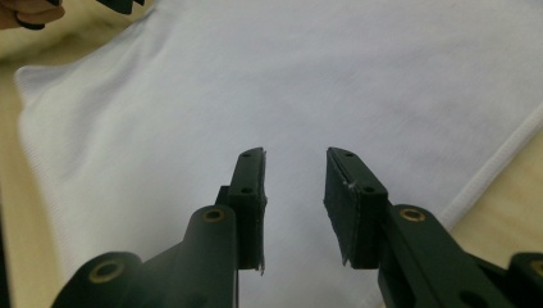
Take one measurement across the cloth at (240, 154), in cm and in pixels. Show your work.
Actual size ≈ 35.2 cm
Edges: (28, 154), (514, 154)
Apparent size = 514 - 28 = 486 px
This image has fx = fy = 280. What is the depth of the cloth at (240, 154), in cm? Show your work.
Depth = focal length * actual size / apparent size = 280 * 35.2 / 486 = 20.3 cm
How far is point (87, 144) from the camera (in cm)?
23.2
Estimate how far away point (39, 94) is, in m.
0.29
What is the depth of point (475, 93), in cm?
16.9
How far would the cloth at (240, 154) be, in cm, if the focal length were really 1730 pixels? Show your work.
Depth = focal length * actual size / apparent size = 1730 * 35.2 / 486 = 125.3 cm
